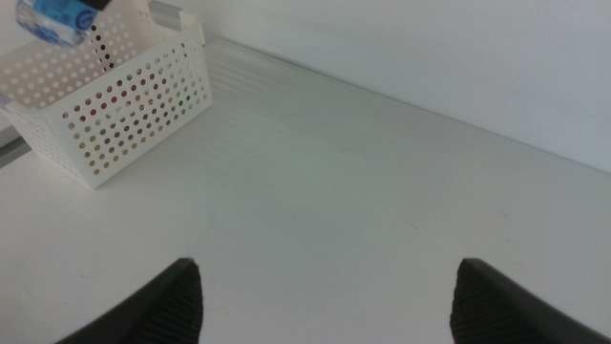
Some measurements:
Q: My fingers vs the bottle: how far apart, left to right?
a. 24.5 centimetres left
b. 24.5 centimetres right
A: a
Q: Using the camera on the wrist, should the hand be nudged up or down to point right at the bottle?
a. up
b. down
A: a
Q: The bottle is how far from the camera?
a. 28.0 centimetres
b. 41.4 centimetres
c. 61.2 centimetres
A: b
